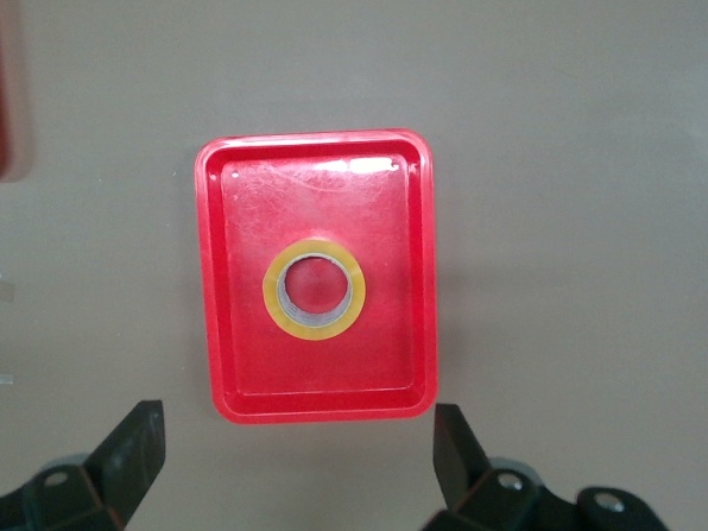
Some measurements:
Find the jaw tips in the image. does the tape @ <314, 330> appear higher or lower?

In the image, the tape @ <314, 330> appears higher than the jaw tips.

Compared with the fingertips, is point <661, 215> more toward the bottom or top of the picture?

Point <661, 215> is nearer the top of the picture than the fingertips.

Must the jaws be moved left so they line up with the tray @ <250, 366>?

Yes

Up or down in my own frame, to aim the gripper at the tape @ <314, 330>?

For pointing at the tape @ <314, 330>, the required vertical shift in the tool frame is down.

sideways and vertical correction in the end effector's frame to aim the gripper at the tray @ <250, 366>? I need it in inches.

Move 3.5 in to the left and 5.2 in down.

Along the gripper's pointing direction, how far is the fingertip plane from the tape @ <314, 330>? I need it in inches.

13.3 in.

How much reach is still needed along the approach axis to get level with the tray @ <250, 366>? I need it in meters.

Close to 0.389 m.

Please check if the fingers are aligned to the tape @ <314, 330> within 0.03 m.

No

